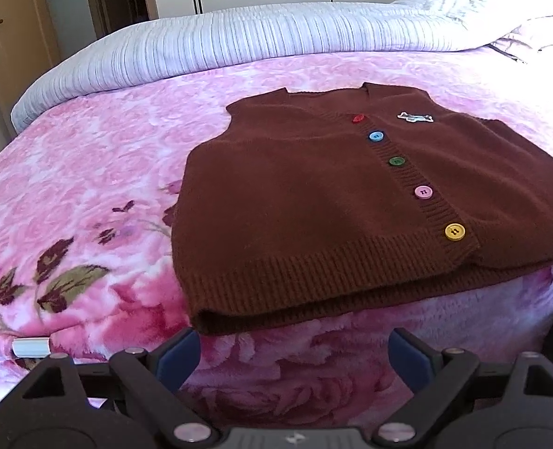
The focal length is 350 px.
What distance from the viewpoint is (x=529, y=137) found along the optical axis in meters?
0.435

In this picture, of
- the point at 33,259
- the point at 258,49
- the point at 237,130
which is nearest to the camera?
the point at 33,259

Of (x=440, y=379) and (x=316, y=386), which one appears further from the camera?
(x=316, y=386)

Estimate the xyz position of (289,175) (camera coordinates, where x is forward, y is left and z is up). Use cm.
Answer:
(34.8, -1.3, 5.0)

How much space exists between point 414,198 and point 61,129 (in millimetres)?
735

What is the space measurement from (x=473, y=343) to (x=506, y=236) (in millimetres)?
109

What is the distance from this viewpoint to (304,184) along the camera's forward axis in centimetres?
33.2

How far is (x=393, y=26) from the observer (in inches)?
32.41

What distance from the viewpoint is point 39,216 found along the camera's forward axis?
14.59 inches

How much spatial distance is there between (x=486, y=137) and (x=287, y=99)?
33.5 cm

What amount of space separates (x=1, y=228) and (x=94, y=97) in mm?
563

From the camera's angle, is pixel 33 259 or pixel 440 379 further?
pixel 33 259

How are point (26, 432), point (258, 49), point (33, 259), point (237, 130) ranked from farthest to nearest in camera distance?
1. point (258, 49)
2. point (237, 130)
3. point (33, 259)
4. point (26, 432)

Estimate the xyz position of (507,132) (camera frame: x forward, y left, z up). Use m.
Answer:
(0.409, -0.329, 0.140)

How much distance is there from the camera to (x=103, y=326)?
0.235 metres

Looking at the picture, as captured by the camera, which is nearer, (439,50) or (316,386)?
(316,386)

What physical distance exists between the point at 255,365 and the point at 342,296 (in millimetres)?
93

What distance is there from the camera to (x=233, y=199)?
322 mm

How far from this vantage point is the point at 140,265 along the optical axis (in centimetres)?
27.8

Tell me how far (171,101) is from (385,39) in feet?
1.944

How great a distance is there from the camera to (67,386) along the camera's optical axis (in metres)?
0.069

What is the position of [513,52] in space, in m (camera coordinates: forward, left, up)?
(0.822, -0.740, 0.574)

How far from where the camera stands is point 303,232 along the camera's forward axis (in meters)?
0.277
